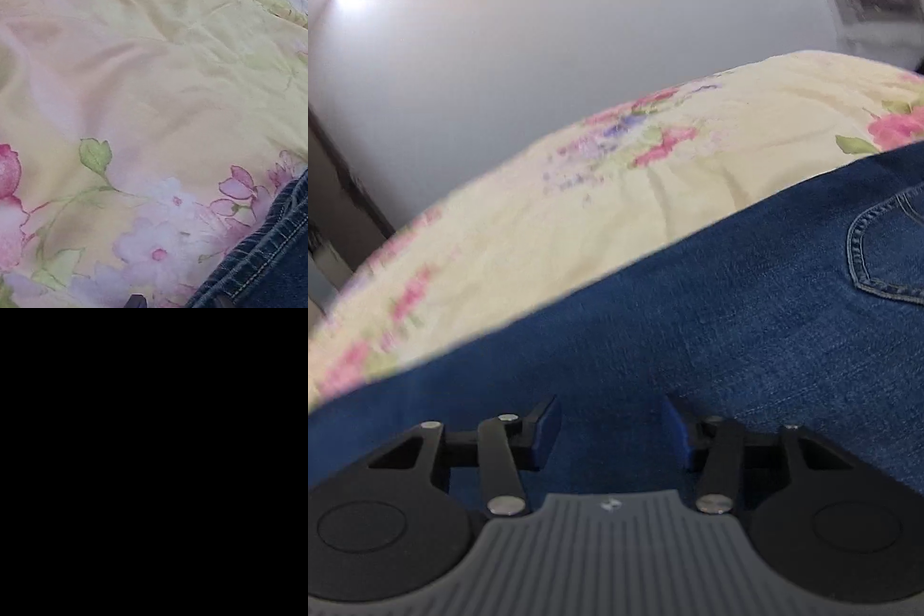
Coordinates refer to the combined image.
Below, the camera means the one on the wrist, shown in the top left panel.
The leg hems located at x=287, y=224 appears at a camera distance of 18 cm.
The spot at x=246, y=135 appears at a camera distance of 25 cm.
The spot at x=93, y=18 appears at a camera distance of 29 cm.
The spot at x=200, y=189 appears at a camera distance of 21 cm.
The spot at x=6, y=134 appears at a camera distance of 18 cm.
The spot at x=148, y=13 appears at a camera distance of 34 cm.
